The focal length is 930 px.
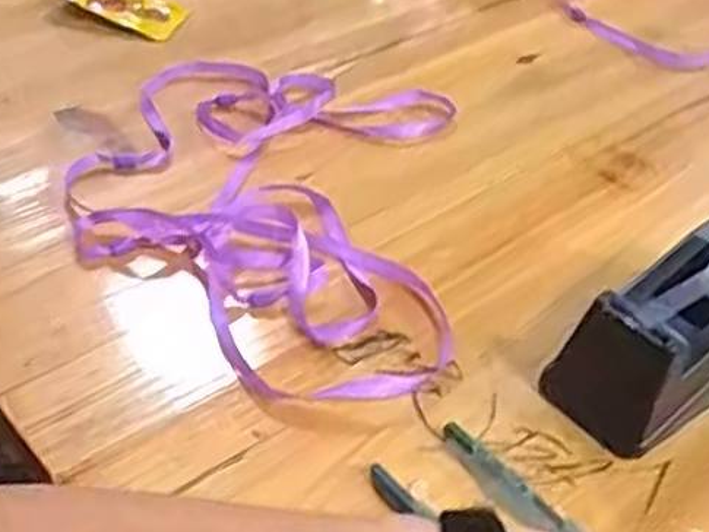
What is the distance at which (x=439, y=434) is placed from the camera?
45.6cm

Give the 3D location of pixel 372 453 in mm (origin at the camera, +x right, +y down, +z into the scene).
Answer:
(7, 88, 444)

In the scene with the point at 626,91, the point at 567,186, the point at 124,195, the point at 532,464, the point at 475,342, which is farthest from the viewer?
the point at 626,91

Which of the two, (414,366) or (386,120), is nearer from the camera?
(414,366)

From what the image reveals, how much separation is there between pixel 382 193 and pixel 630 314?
0.208 meters

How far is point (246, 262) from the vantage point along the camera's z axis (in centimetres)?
52.4

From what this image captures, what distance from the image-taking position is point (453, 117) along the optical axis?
0.681 m

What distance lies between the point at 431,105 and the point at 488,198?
0.359 ft

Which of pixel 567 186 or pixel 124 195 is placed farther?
pixel 567 186

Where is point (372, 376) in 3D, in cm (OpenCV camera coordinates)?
(0.8, 5.6, 47.5)

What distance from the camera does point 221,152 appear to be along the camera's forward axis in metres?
0.625

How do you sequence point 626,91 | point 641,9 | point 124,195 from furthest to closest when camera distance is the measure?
point 641,9, point 626,91, point 124,195

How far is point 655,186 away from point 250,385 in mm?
339

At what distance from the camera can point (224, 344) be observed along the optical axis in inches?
18.33

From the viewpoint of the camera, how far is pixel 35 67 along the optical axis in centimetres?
69.8

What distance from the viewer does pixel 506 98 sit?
719 millimetres

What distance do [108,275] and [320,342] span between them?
0.127m

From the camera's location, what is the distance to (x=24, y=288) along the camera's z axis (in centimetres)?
49.9

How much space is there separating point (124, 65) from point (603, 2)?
43.9 centimetres

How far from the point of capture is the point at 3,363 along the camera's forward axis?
0.454 meters

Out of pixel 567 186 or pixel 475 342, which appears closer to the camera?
pixel 475 342

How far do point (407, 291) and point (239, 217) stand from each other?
109mm

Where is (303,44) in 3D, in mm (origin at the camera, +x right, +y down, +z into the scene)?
(-42, -178, 751)
